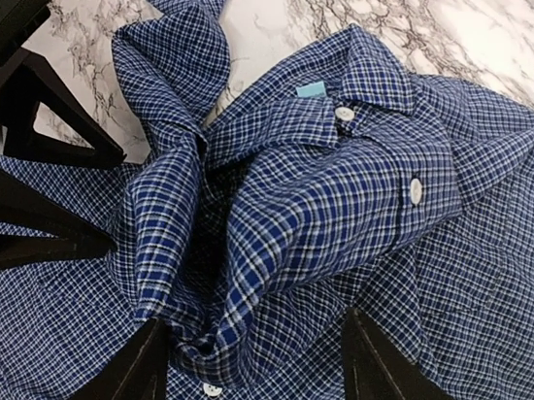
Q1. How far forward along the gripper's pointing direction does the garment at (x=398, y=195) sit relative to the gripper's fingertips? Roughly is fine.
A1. about 63 mm

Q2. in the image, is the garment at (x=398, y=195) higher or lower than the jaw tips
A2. higher

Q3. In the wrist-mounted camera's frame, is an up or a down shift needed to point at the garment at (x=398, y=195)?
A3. up

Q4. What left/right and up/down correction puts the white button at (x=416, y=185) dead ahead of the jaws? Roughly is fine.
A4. right 83 mm, then up 12 mm

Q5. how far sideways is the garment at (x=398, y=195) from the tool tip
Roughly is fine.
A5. right 70 mm

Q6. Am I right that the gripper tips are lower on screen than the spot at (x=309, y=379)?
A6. no

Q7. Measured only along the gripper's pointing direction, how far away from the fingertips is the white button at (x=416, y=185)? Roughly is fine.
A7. about 70 mm

